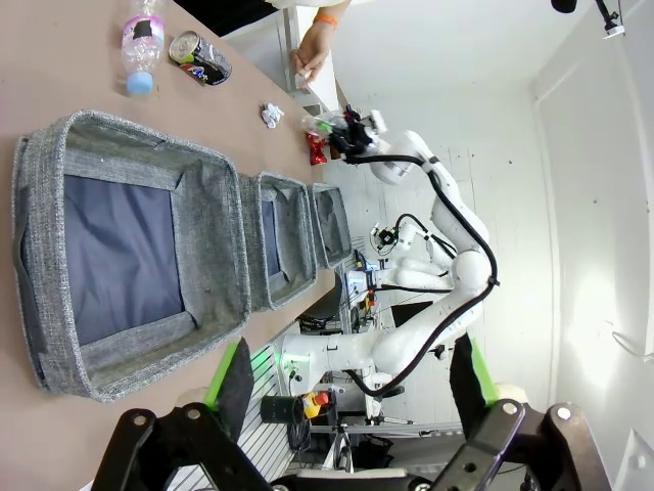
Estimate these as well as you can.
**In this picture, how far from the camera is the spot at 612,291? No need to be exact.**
Roughly 7ft.

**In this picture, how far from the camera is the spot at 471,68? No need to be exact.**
Roughly 10ft.

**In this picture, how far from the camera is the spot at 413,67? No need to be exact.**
Roughly 10ft.

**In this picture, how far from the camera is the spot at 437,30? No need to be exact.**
Roughly 8ft.

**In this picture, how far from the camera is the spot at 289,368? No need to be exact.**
Roughly 4ft.

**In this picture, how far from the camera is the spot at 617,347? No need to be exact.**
Roughly 7ft.

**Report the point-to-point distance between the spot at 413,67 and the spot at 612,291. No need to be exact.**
Roughly 9ft.

